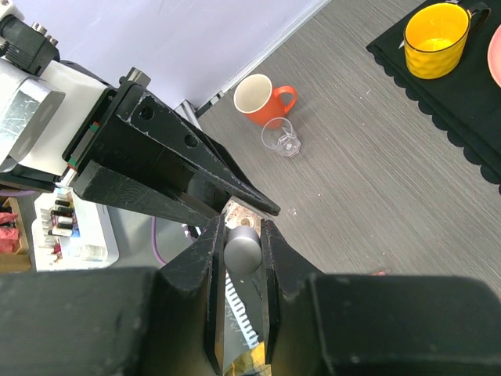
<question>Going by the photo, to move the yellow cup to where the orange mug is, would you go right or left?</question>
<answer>left</answer>
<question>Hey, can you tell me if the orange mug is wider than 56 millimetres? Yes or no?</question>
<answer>yes</answer>
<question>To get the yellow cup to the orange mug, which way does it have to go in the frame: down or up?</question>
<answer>down</answer>
